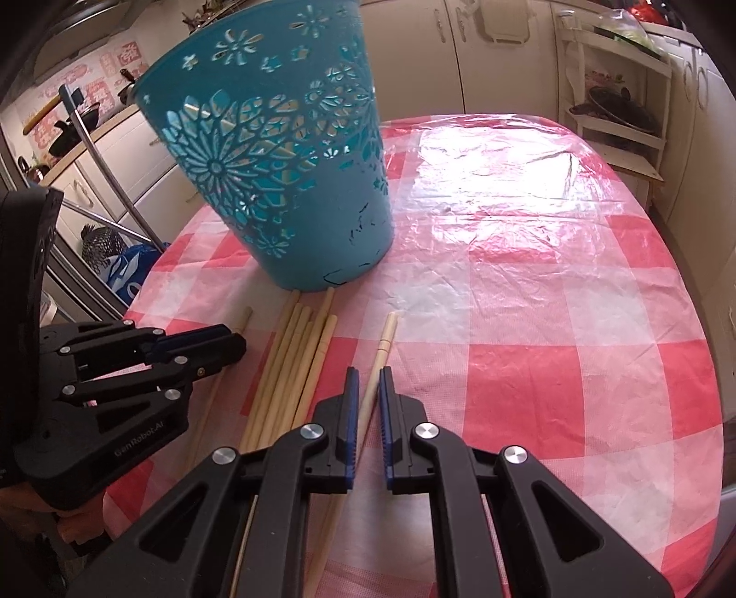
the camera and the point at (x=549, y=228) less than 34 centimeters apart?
Yes
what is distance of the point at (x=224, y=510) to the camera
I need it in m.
0.046 meters
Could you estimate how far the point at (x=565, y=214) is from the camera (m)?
0.165 meters
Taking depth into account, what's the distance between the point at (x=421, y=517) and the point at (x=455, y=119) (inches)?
15.5 inches
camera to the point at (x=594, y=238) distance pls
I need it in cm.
14.5 centimeters
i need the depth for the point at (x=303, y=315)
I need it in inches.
6.5 inches
